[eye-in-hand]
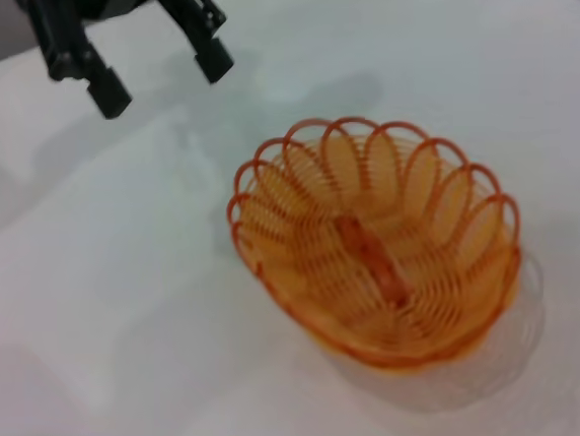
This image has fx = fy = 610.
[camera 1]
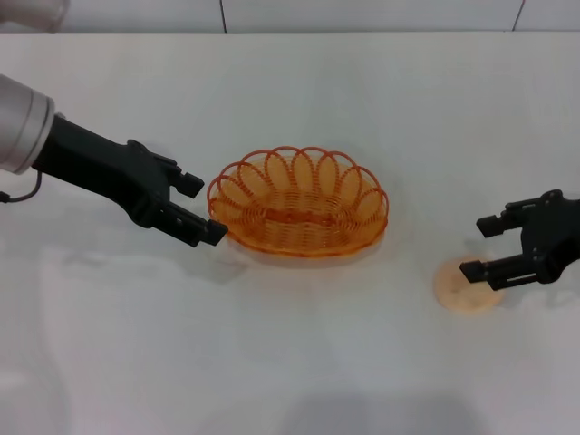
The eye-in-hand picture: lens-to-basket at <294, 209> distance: 37.9 cm
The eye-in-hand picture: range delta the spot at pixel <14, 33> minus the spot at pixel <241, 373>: 156.6 cm
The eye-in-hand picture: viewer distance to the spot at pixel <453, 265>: 32.9 cm
